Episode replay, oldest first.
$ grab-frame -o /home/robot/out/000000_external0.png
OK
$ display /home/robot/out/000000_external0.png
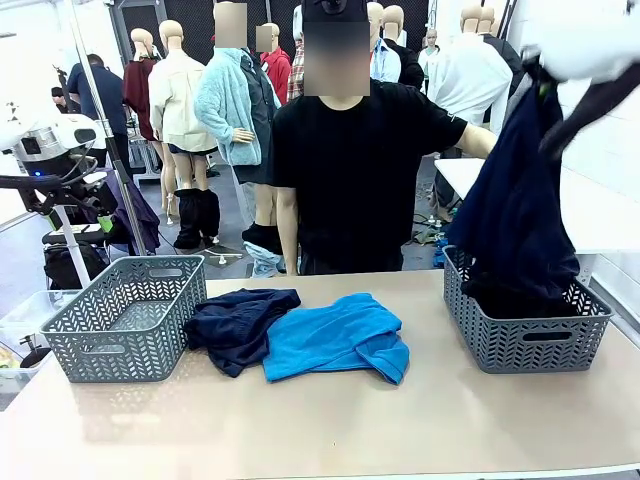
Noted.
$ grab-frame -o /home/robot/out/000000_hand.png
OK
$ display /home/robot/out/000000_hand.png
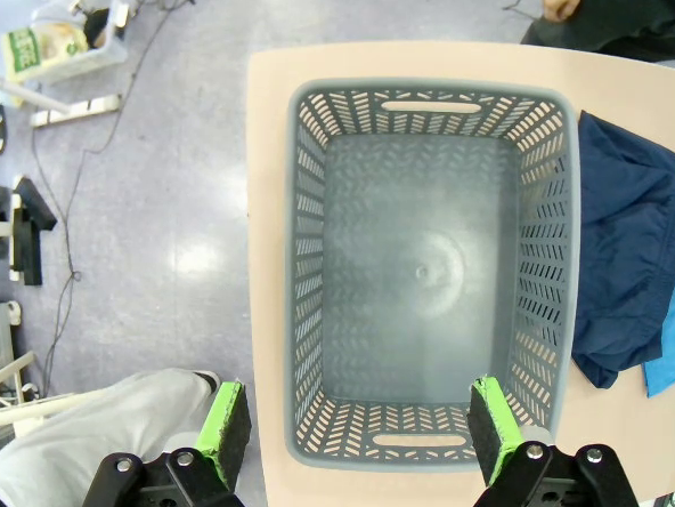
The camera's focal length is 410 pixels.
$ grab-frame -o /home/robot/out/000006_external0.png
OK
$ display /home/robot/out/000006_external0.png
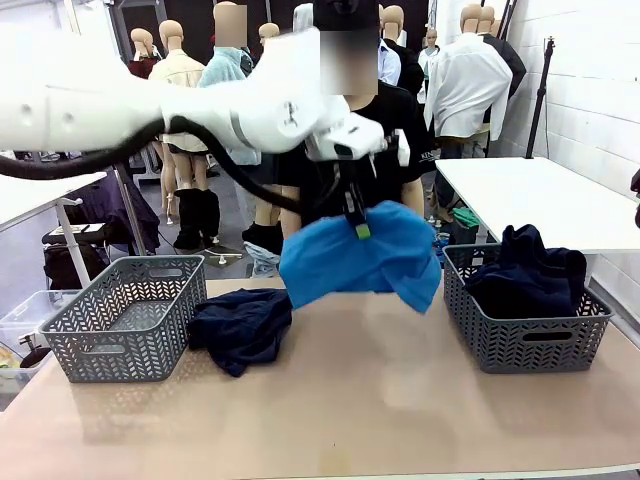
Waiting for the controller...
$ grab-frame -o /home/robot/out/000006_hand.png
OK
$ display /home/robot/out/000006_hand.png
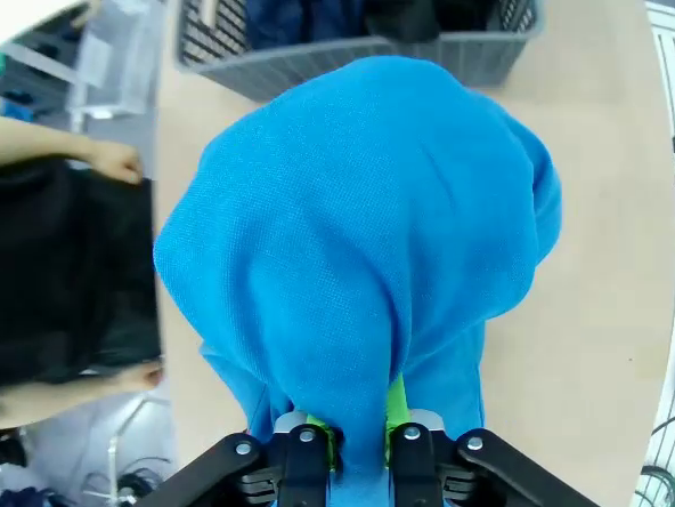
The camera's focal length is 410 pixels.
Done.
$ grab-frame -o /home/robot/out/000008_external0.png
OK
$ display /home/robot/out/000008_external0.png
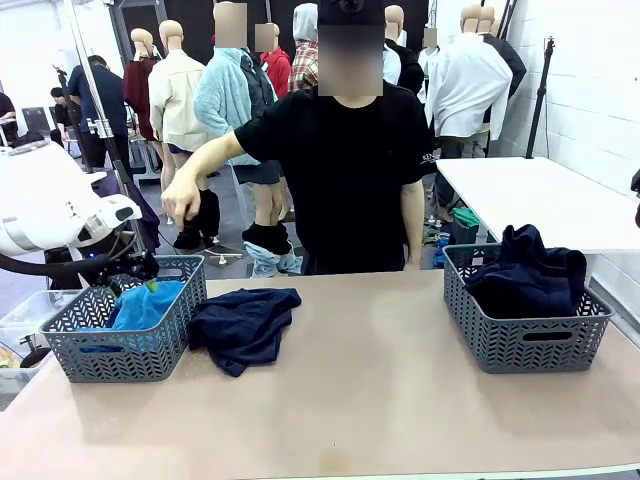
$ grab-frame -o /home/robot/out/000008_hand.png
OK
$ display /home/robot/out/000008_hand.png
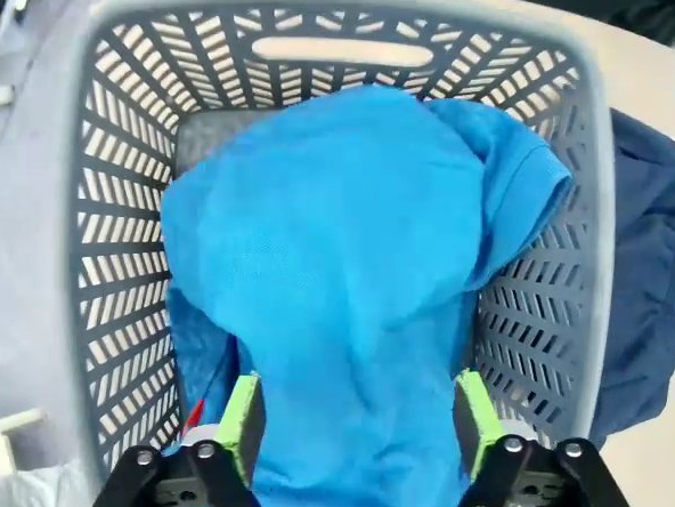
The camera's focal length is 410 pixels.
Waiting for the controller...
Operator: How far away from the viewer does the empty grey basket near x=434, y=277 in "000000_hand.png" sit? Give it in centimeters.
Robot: The empty grey basket near x=434, y=277 in "000000_hand.png" sits about 41cm away.
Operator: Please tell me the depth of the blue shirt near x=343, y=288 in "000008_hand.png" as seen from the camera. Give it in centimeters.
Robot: It's about 18cm away.
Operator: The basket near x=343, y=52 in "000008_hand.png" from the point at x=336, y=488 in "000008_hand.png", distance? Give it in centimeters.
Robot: Straight line: 22cm.
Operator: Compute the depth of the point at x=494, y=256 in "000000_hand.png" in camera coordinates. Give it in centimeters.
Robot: Estimated at 40cm.
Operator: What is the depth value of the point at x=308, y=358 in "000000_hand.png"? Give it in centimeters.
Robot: 37cm or so.
